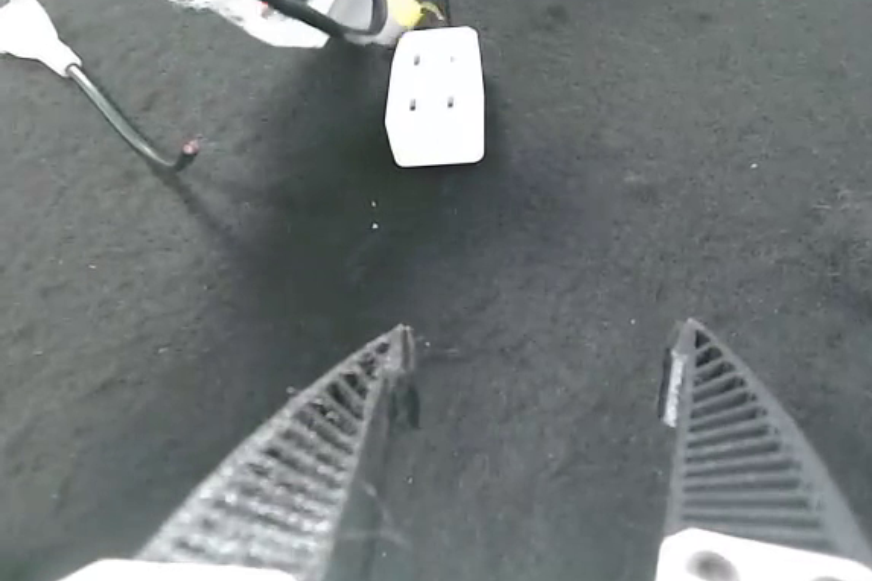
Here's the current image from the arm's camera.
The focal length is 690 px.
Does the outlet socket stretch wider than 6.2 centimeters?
No.
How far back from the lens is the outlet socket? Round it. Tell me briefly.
Around 22 centimeters.
